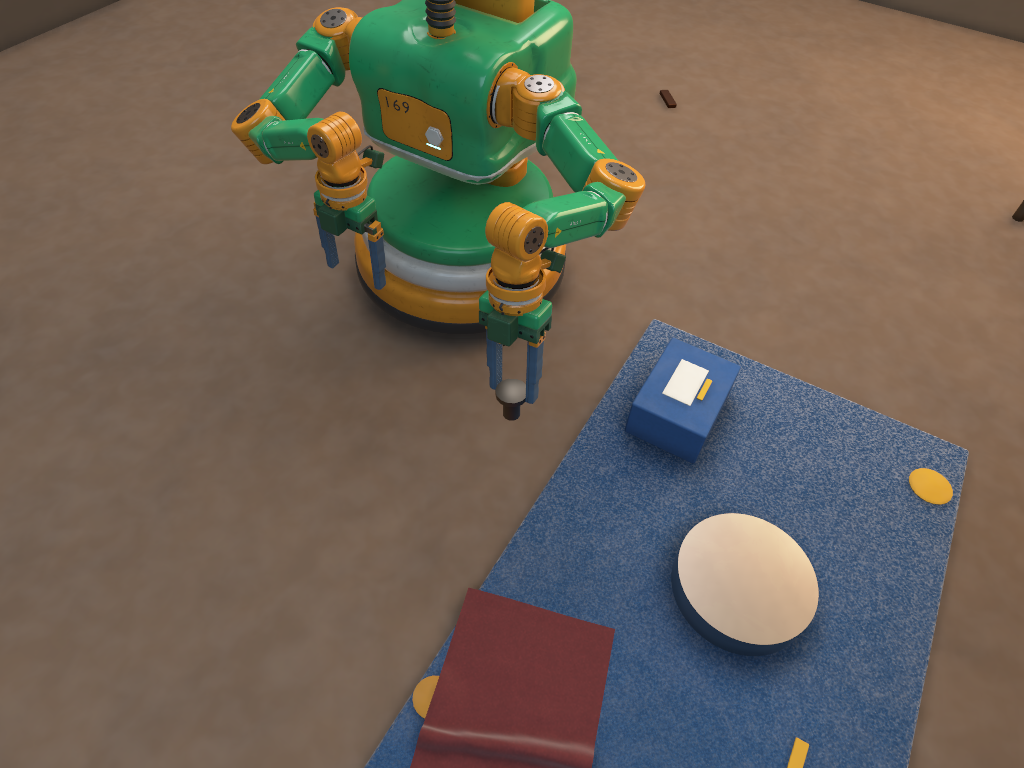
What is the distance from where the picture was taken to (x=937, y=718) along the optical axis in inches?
38.33

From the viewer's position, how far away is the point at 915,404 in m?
1.327

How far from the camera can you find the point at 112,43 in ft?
6.698

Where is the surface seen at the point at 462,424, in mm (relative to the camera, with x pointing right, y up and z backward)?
(-86, -71, -1249)

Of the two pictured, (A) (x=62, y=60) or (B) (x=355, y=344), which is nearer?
(B) (x=355, y=344)

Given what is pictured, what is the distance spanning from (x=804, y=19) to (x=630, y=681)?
7.441 ft

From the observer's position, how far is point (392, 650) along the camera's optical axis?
0.997m

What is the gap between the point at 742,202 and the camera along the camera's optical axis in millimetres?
1701

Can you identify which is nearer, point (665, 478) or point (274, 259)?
point (665, 478)

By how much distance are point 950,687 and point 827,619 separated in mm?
179

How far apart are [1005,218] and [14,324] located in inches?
85.07

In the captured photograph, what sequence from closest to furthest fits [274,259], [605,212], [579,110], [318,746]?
1. [605,212]
2. [318,746]
3. [579,110]
4. [274,259]

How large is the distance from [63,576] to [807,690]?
3.492ft

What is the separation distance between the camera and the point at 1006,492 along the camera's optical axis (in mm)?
1213

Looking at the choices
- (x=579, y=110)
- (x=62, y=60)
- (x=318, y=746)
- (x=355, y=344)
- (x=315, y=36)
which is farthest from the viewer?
(x=62, y=60)

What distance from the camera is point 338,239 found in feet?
5.073

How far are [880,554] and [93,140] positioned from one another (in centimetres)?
190.5

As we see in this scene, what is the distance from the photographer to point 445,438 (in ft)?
4.031

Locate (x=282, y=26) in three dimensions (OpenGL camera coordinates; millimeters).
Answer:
(-690, 1075, -2156)

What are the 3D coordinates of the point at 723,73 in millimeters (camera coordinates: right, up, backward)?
(619, 909, -2100)

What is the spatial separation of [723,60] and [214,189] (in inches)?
59.29

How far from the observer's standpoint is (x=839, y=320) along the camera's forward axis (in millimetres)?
1460

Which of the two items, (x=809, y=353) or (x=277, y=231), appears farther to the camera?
(x=277, y=231)
